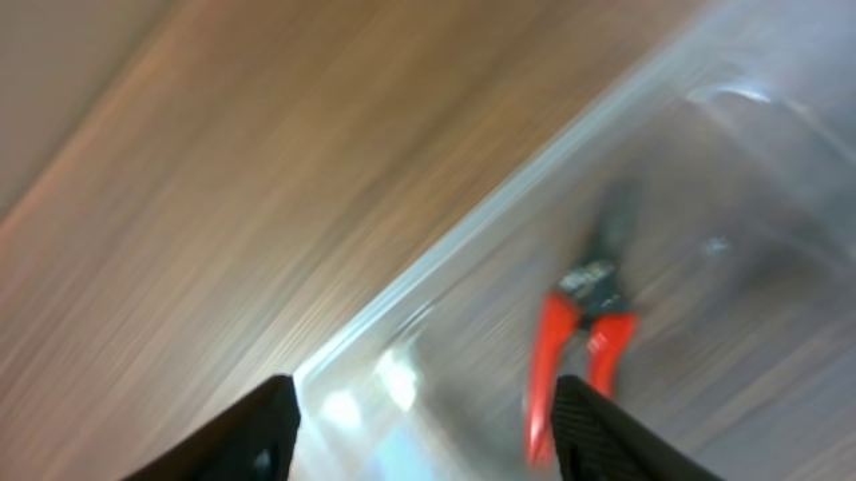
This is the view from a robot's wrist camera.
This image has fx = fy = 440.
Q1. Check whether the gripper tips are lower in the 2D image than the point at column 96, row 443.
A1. no

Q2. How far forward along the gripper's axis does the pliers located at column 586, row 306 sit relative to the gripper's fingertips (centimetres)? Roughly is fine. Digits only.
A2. 14

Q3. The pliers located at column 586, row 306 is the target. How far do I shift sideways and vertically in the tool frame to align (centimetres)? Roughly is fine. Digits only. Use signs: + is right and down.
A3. [+9, +7]

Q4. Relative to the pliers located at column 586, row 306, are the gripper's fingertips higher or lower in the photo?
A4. lower

